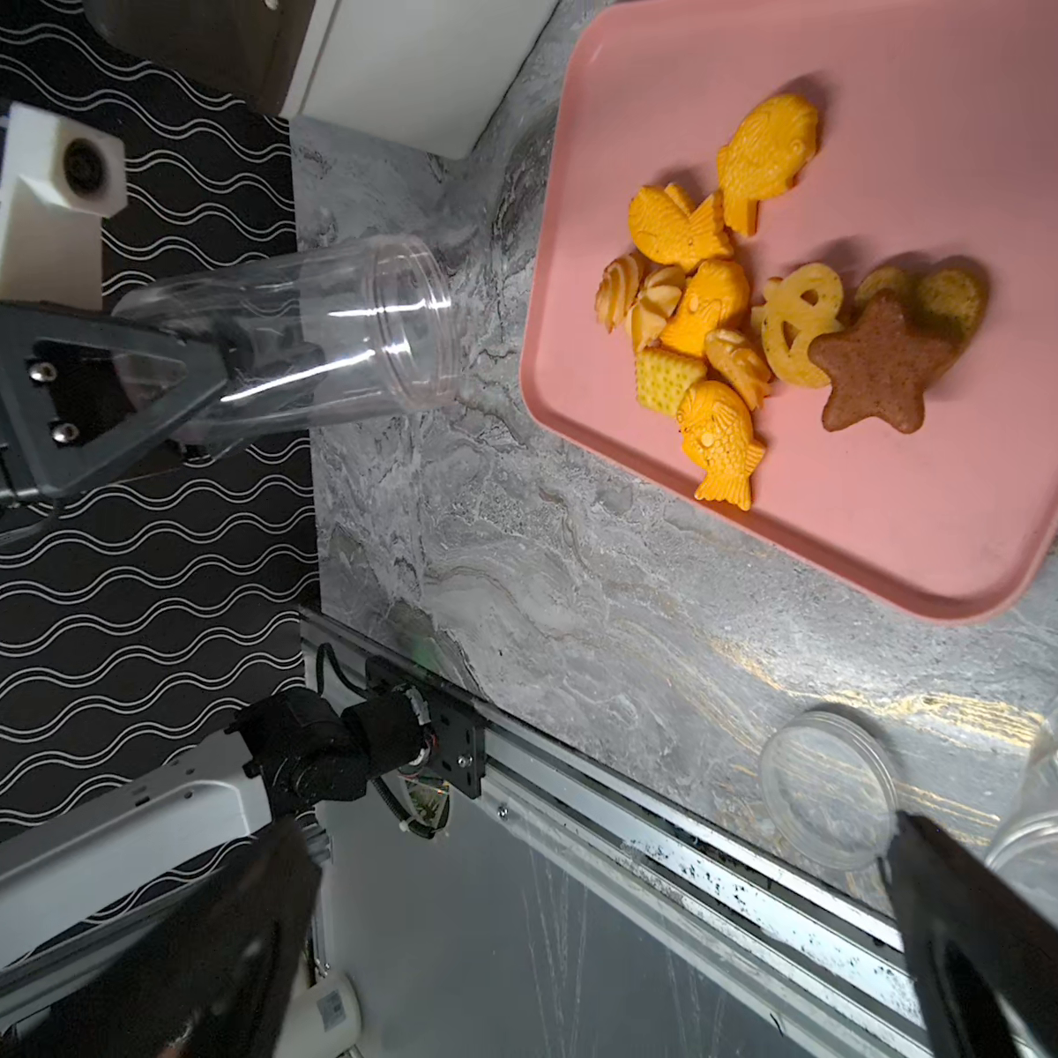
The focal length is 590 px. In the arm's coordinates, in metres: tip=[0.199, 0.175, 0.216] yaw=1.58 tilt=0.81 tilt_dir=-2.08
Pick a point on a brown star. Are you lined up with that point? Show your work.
Brown star: at (881, 361)
Spot straight below the gripper: (939, 615)
Gap right in the picture ≈ -0.018 m
Gap up in the picture ≈ 0.094 m
Picture right, in the arm's axes = (cos(yaw), sin(yaw)) = (cos(1.58), sin(1.58)) = (-0.009, 1.000)
Picture up, in the arm's axes = (-sin(yaw), cos(yaw)) = (-1.000, -0.009)
Move = gap right × picture right + gap up × picture up = -0.018 × (-0.009, 1.000) + 0.094 × (-1.000, -0.009) = (-0.094, -0.019) m
Goal = tip + move = (0.199, 0.175) + (-0.094, -0.019) = (0.105, 0.156) m
Length of the move = √((-0.094)² + (-0.019)²) = 0.096 m
Lined up (within 0.02 m)? 0.096 ≥ 0.02, so no
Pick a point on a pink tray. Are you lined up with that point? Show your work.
Pink tray: at (1033, 134)
Spot straight below the gripper: (939, 615)
Gap right in the picture ≈ 0.023 m
Gap up in the picture ≈ 0.168 m
Picture right, in the arm's axes = (cos(yaw), sin(yaw)) = (cos(1.58), sin(1.58)) = (-0.009, 1.000)
Picture up, in the arm's axes = (-sin(yaw), cos(yaw)) = (-1.000, -0.009)
Move = gap right × picture right + gap up × picture up = 0.023 × (-0.009, 1.000) + 0.168 × (-1.000, -0.009) = (-0.168, 0.021) m
Goal = tip + move = (0.199, 0.175) + (-0.168, 0.021) = (0.031, 0.196) m
Length of the move = √((-0.168)² + 0.021²) = 0.169 m
Lined up (within 0.02 m)? 0.169 ≥ 0.02, so no
